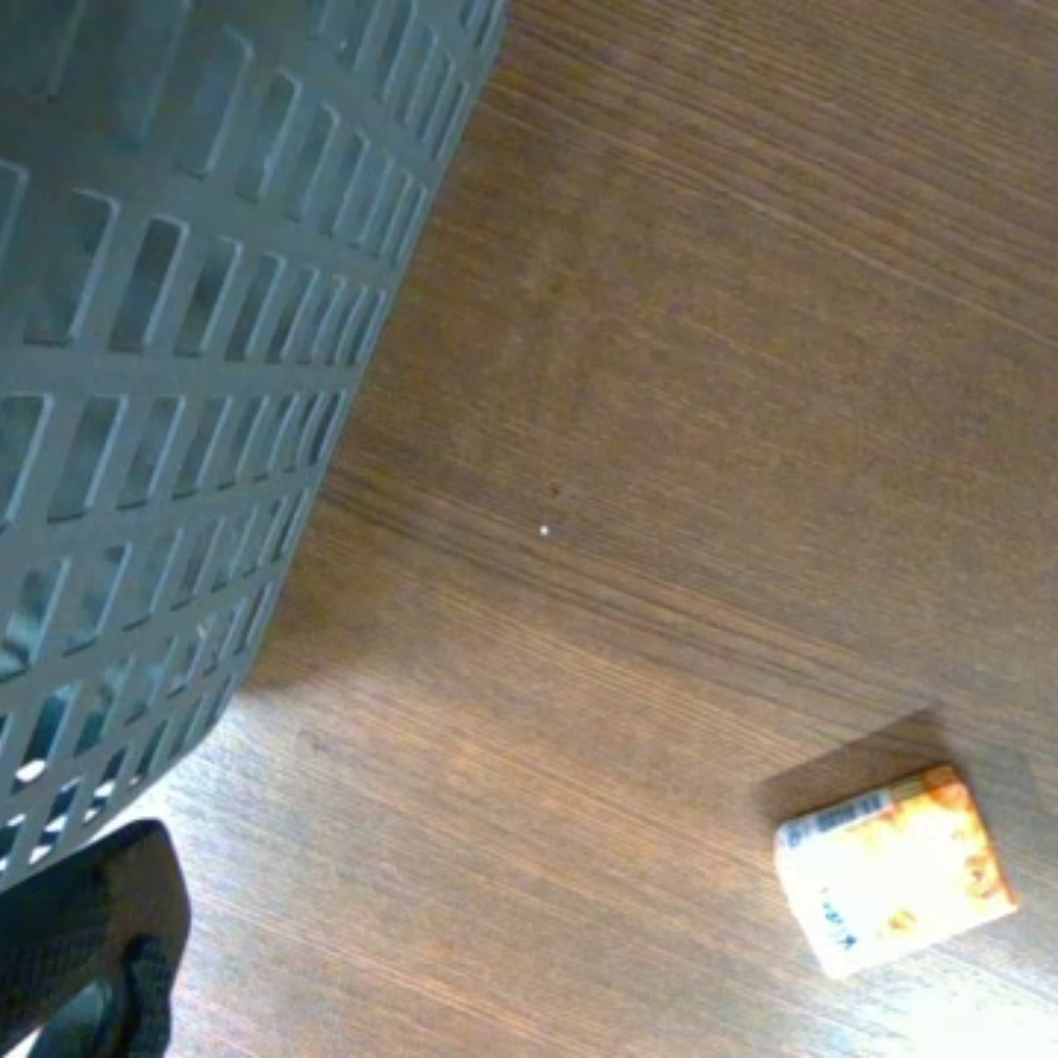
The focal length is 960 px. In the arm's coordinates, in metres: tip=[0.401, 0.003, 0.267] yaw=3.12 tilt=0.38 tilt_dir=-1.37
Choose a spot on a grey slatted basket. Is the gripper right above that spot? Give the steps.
Grey slatted basket: at (74, 204)
Going straight down, the gripper lands at: (719, 562)
Gap right in the image: about -0.099 m
Gap up in the image: about 0.080 m
Image right, in the arm's axes = (cos(yaw), sin(yaw)) = (cos(3.12), sin(3.12)) = (-1.000, 0.022)
Image up, in the arm's axes = (-sin(yaw), cos(yaw)) = (-0.022, -1.000)
Move = gap right * image right + gap up * image up = -0.099 * (-1.000, 0.022) + 0.080 * (-0.022, -1.000) = (0.097, -0.082) m
Target = tip + move = (0.401, 0.003) + (0.097, -0.082) = (0.498, -0.079) m
Length of the move = sqrt(0.097^2 + (-0.082)^2) = 0.127 m
Lined up (within 0.02 m)? 0.127 >= 0.02, so no
